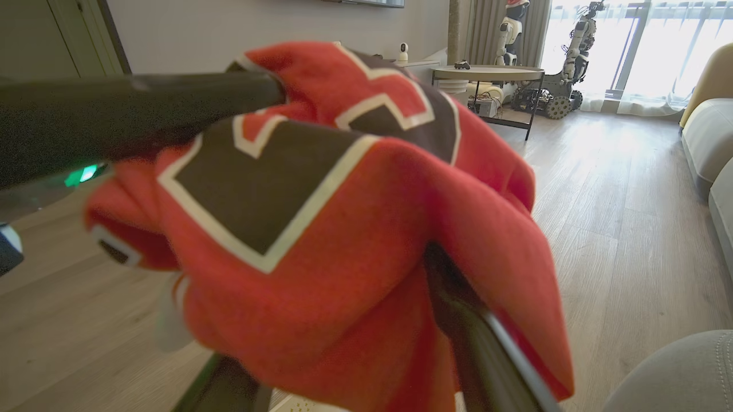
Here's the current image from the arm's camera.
Prompt: Along the viewing direction, how far away is the spot at (527, 137)? (Unit: metres) Answer in a sentence.
Response: The spot at (527, 137) sits about 2.07 metres away.

Prompt: How far away does the spot at (482, 102) sit from the point where this was shot? (Unit: metres) Tell me briefly.
Response: Depth: 2.55 metres.

Prompt: Distance from camera to the spot at (126, 323): does it exceed 0.3 metres? True or false?
Response: True

Prompt: Between the spot at (591, 66) and the spot at (674, 328), which is further from where the shot was taken? Answer in a sentence.
Response: I'd go with the spot at (591, 66).

Prompt: Tell me the distance from the viewpoint to the spot at (599, 361). (Unit: metres) Answer in a sentence.
Response: The depth is 0.61 metres.

Prompt: Say the depth of the spot at (525, 99). (Unit: metres) Tell me briefly.
Response: Somewhere near 2.93 metres.

Prompt: If you measured straight from the spot at (482, 102) to the spot at (591, 66) with a ruler, what would you get? (Unit: metres) Tell me briefly.
Response: Straight line: 1.45 metres.

